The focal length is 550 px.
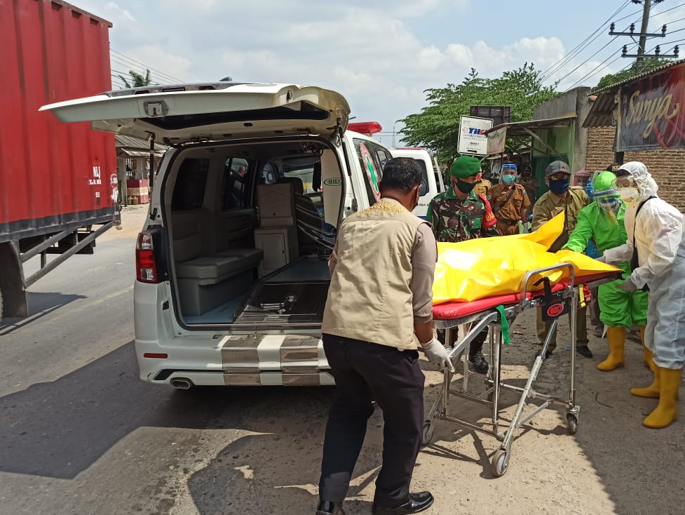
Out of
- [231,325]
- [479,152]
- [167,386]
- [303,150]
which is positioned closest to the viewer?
[231,325]

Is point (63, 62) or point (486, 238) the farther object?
point (63, 62)

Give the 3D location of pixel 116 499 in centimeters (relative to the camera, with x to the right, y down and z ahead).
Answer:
(-122, 131, 303)

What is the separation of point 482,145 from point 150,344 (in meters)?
12.6

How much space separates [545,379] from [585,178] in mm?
3226

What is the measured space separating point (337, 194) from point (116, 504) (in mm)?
2534

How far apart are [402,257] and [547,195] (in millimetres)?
3788

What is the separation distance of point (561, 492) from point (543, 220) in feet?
10.8

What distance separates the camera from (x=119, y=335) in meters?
6.09

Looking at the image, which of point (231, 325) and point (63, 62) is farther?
point (63, 62)

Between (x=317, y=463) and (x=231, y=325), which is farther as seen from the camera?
(x=231, y=325)

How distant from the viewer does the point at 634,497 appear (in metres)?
2.94

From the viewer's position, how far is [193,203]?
4874mm

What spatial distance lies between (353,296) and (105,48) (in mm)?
6630

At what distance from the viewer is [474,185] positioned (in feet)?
15.4

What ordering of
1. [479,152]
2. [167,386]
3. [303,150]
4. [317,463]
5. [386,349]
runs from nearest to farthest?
1. [386,349]
2. [317,463]
3. [167,386]
4. [303,150]
5. [479,152]

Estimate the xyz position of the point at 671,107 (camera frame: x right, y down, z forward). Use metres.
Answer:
(3.74, -1.70, 6.18)

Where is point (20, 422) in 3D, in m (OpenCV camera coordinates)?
(-2.31, 1.19, 4.04)

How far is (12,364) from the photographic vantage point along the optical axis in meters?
5.29

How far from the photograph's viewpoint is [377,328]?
251 centimetres

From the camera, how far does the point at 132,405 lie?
14.1 ft

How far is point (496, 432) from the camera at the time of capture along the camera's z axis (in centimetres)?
336

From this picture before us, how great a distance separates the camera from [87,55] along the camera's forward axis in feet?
23.2
